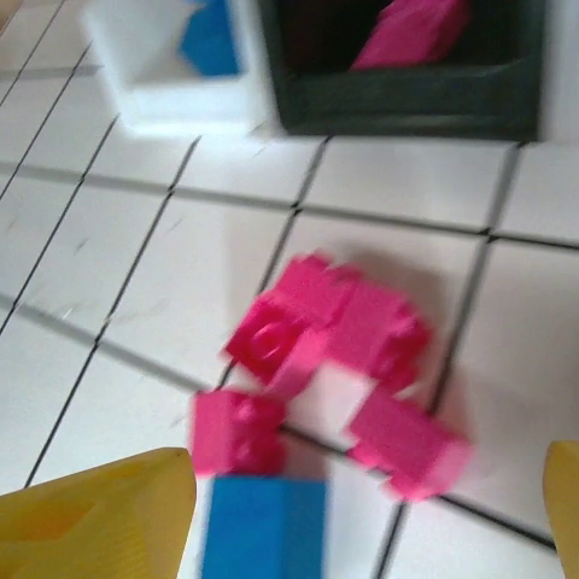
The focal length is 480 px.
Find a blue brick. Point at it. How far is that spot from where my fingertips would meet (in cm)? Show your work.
Where the fingertips would meet: at (365, 470), depth ~ 9.3 cm
Blue brick: at (265, 521), depth ~ 15.5 cm
Forward = object depth - fingertip depth = 15.5 - 9.3 = 6.2 cm
Right of the fingertips ~ -3.1 cm
Down from the fingertips ~ 4.0 cm
Distance = sqrt(forward**2 + right**2 + down**2) = sqrt(6.2**2 + (-3.1)**2 + 4.0**2) = 8.0 cm
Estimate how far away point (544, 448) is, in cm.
15.6
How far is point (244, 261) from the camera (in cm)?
24.5
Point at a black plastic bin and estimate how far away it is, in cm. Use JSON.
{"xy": [480, 93], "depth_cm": 16.9}
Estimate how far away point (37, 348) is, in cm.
29.4
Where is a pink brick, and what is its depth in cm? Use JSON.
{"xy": [405, 443], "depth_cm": 14.4}
